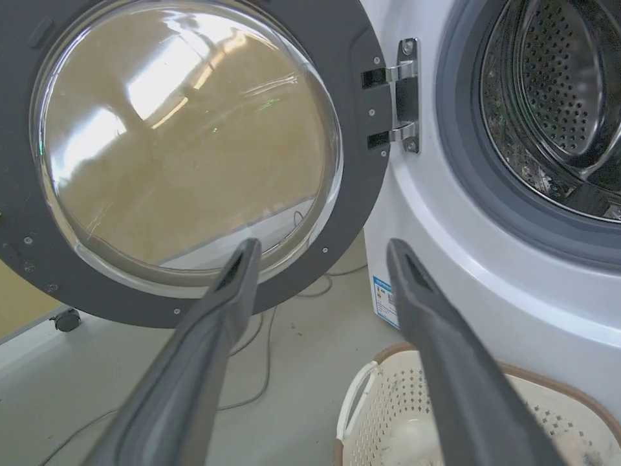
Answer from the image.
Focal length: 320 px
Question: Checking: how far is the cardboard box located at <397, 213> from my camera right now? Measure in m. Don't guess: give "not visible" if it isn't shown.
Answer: not visible

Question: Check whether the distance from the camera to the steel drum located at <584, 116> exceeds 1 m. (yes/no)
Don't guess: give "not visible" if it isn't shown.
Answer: No.

